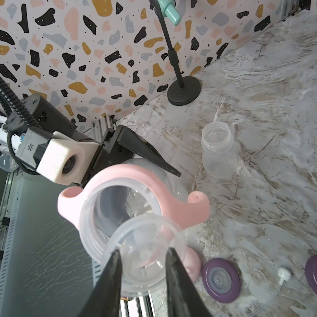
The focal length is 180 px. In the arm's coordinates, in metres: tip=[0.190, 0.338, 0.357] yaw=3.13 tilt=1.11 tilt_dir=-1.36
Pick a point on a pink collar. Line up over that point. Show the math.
Pink collar: pixel (141, 176)
Spot straight below the gripper: (146, 259)
Gap right in the image ≈ -0.001 m
Gap up in the image ≈ 0.044 m
Image right, in the arm's axes = (cos(yaw), sin(yaw)) = (cos(3.13), sin(3.13)) = (-1.000, 0.012)
Image up, in the arm's axes = (-sin(yaw), cos(yaw)) = (-0.012, -1.000)
Move = gap right · image right + gap up · image up = -0.001 · (-1.000, 0.012) + 0.044 · (-0.012, -1.000) = (0.000, -0.044) m
Target = tip + move = (0.190, 0.338) + (0.000, -0.044) = (0.190, 0.294) m
Distance to move = √(0.000² + (-0.044)²) = 0.044 m
Lined up before moving (within 0.02 m)? 0.044 ≥ 0.02, so no
